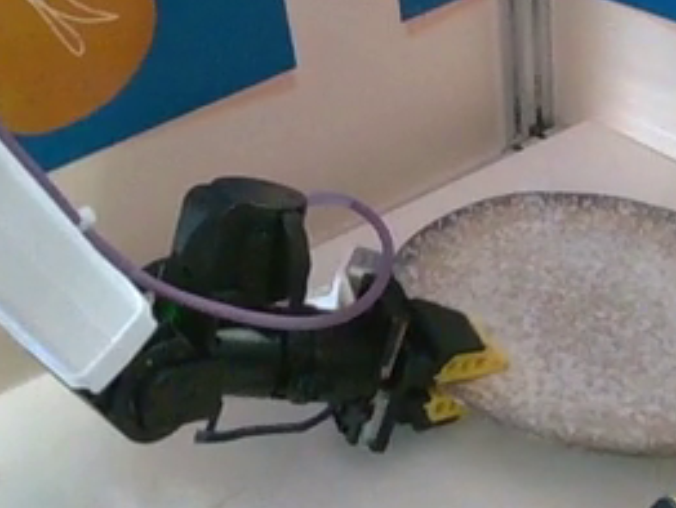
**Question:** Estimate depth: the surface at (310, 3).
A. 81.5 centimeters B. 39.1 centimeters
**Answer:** A.

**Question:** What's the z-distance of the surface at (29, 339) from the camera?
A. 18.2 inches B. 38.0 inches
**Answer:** A.

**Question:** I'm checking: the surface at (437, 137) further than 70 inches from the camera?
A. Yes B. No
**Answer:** B.

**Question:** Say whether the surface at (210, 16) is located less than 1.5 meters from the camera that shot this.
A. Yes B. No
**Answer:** A.

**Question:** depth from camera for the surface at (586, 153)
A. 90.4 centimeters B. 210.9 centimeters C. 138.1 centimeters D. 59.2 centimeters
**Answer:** A.

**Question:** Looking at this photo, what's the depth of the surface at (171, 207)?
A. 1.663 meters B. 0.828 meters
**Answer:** B.

